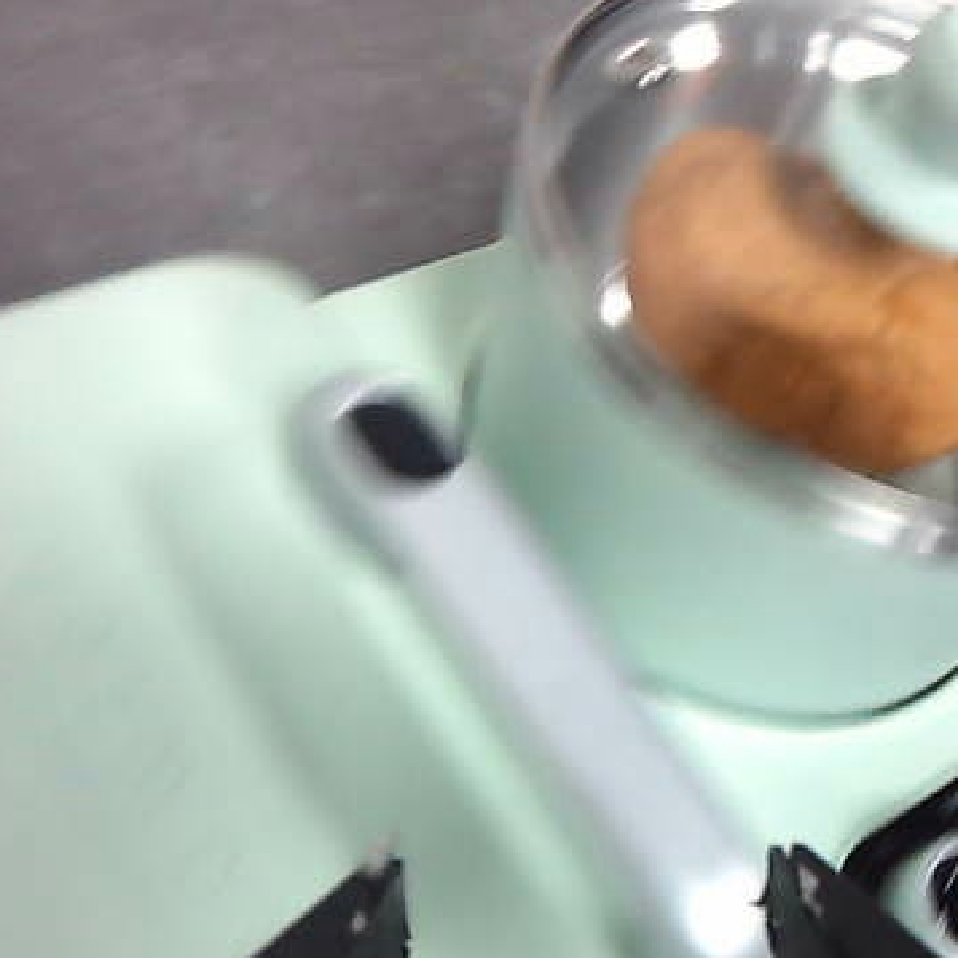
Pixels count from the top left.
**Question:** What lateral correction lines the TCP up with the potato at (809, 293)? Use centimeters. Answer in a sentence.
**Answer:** Laterally, the potato at (809, 293) lies away from the gripper tips by 4.4 centimeters to the right.

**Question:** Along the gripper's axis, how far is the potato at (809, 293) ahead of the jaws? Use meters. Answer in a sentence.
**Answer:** The forward offset of the potato at (809, 293) from the gripper's fingertips along the tool axis is 0.156 meters.

